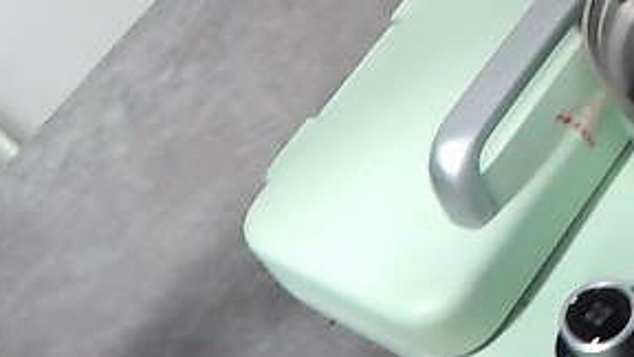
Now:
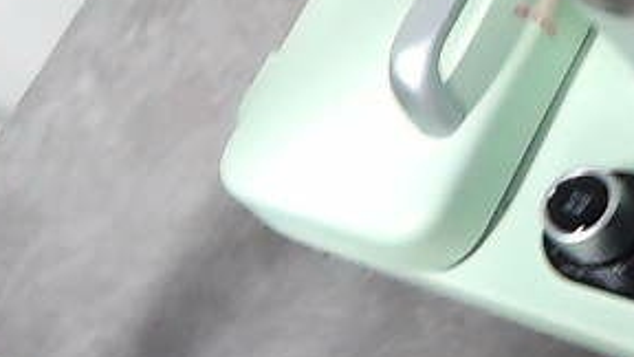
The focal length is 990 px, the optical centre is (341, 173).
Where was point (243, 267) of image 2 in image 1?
[246, 322]
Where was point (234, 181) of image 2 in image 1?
[253, 239]
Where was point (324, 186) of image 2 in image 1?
[345, 257]
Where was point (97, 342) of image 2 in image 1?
out of view
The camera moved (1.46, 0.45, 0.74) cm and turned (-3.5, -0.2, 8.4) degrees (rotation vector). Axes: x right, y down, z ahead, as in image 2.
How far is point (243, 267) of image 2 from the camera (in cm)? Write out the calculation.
Match in image 1: (246, 322)
Lens distortion: small
With the camera's turn undone = (246, 322) rotated by (3.5, 0.2, -8.4) degrees = (268, 273)
Disparity in x = 268 - 243 = 25 px
Pixels from centre = 268 - 341 = -73 px
Depth = (focal length * move right - pixels from centre * move ahead) / disparity = (990 * 1.46 - (-73) * 0.74) / 25 = (1445.4 - (-54.02)) / 25 = 1499.42 / 25 = 60.0 cm
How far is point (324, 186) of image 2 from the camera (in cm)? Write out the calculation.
Match in image 1: (345, 257)
Lens distortion: small
With the camera's turn undone = (345, 257) rotated by (3.5, 0.2, -8.4) degrees = (356, 195)
Disparity in x = 356 - 324 = 32 px
Pixels from centre = 356 - 341 = 15 px
Depth = (focal length * move right - pixels from centre * move ahead) / disparity = (990 * 1.46 - 15 * 0.74) / 32 = (1445.4 - 11.1) / 32 = 1434.3 / 32 = 44.8 cm
